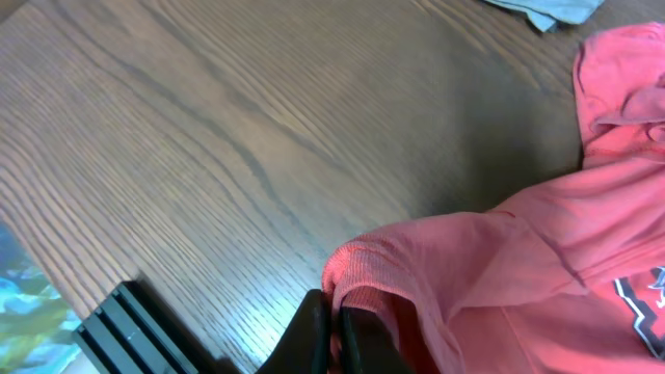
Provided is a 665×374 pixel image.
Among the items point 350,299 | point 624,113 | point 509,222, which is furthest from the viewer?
point 624,113

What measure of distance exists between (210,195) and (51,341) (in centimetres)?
19.1

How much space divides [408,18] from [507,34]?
0.325 feet

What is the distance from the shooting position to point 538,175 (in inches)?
11.79

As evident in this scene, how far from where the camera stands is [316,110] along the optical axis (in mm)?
332

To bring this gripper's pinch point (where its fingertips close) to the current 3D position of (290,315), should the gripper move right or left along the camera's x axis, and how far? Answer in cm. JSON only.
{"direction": "left", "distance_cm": 3.8}

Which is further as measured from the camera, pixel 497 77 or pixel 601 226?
pixel 497 77

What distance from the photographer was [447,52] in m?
0.33

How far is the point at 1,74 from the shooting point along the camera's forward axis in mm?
374

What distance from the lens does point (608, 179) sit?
0.27 meters

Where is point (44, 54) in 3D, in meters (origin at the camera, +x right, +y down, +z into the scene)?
(-0.328, -0.150, 0.376)

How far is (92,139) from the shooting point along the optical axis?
0.35 metres

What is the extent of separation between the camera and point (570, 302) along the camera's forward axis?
0.860 feet

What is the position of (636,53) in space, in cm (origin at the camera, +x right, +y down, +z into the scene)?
(27.3, -12.2, 30.3)

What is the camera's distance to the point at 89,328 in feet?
0.93

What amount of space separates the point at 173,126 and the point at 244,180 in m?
0.10

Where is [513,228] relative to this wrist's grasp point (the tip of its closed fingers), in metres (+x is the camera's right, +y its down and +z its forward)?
(0.137, -0.003, 0.161)

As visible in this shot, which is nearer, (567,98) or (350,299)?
(350,299)

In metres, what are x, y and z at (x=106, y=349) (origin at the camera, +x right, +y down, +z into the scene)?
(-0.191, 0.135, 0.279)

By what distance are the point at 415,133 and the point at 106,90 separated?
1.073 ft

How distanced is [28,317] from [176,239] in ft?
0.50

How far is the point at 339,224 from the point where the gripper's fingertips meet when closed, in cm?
21.0

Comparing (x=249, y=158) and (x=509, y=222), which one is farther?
(x=249, y=158)

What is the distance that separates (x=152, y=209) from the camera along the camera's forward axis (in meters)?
0.32

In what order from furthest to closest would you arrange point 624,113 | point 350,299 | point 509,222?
point 624,113, point 509,222, point 350,299

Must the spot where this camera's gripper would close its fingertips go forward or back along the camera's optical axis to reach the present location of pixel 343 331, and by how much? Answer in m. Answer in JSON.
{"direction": "back", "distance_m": 0.019}

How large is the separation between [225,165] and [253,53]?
4.87 inches
